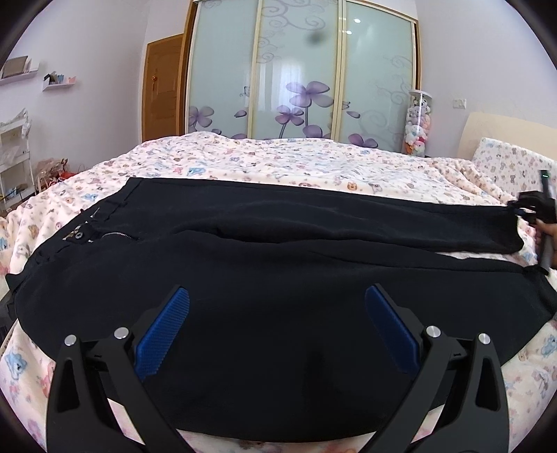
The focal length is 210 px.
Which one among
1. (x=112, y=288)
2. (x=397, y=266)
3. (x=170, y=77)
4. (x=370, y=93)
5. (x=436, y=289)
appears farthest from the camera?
(x=170, y=77)

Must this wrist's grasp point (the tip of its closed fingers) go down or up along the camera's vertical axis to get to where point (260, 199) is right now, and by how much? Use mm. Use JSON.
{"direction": "up", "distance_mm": 82}

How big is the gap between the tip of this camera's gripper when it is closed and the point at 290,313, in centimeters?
4.1

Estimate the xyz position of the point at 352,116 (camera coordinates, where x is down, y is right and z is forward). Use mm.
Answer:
(-1150, 772, 1911)

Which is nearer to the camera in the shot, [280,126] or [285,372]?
[285,372]

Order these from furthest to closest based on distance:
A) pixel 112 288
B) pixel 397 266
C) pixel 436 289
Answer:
pixel 397 266, pixel 436 289, pixel 112 288

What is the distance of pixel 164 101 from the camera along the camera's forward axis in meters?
2.344

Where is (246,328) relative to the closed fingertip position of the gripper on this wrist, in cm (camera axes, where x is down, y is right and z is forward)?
(3.7, -2.2, 0.9)

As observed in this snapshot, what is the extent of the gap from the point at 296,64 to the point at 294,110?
20.41 inches

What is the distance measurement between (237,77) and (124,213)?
7.042 feet

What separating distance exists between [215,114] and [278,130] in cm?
70.9

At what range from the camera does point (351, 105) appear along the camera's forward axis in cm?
185.8

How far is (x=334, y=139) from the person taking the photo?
204.0cm

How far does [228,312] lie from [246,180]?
1.263ft

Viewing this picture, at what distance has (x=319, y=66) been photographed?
169.0cm

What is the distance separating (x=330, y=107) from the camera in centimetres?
189.3

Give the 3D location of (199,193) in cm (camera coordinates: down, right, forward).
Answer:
(-6.0, -14.1, 36.4)

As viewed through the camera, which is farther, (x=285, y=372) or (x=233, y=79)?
(x=233, y=79)

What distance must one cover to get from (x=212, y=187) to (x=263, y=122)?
6.250 feet

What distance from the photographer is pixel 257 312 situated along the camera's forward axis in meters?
0.152

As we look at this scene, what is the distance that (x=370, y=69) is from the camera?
163.7 centimetres

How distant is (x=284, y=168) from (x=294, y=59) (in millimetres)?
1834

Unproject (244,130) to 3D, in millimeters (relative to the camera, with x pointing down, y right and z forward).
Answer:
(-1014, -355, 2076)

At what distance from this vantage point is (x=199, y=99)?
1.922 m

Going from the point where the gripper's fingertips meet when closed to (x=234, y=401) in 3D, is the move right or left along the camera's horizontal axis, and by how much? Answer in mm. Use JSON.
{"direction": "left", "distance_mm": 25}

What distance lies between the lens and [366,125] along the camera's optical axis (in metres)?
1.940

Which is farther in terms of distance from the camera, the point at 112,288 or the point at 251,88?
the point at 251,88
